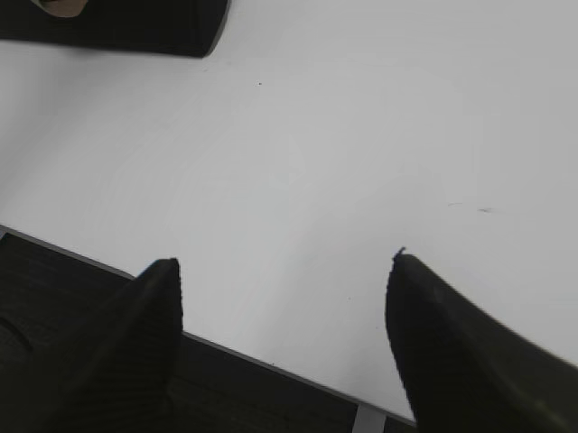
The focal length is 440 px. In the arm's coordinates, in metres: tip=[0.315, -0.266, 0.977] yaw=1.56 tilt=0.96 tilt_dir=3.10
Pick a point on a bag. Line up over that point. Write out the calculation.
Bag: at (135, 28)
Where the gripper would land: (271, 384)
Gap right in the image ≈ -0.120 m
Gap up in the image ≈ 0.286 m
Image right, in the arm's axes = (cos(yaw), sin(yaw)) = (cos(1.56), sin(1.56)) = (0.011, 1.000)
Image up, in the arm's axes = (-sin(yaw), cos(yaw)) = (-1.000, 0.011)
Move = gap right × image right + gap up × image up = -0.120 × (0.011, 1.000) + 0.286 × (-1.000, 0.011) = (-0.287, -0.117) m
Goal = tip + move = (0.315, -0.266) + (-0.287, -0.117) = (0.028, -0.383) m
Distance to move = √((-0.287)² + (-0.117)²) = 0.310 m
Lined up before the move (within 0.02 m)? 0.310 ≥ 0.02, so no
